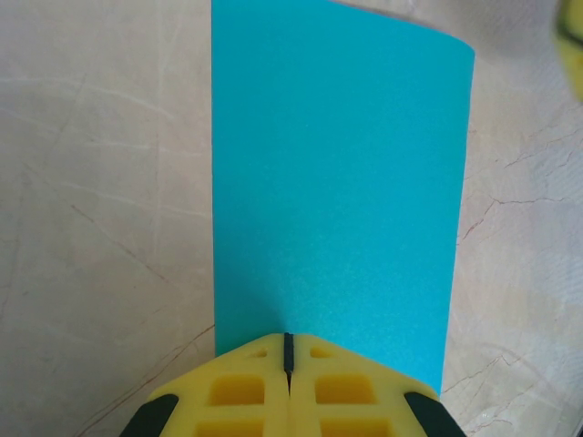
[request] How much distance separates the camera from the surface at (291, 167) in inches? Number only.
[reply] 3.5
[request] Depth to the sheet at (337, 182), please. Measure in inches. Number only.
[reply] 3.9
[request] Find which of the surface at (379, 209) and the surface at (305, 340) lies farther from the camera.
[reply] surface at (379, 209)
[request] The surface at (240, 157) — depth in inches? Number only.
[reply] 3.2
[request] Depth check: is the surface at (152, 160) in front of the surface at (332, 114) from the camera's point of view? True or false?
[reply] True
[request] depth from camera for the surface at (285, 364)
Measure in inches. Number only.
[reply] 2.9
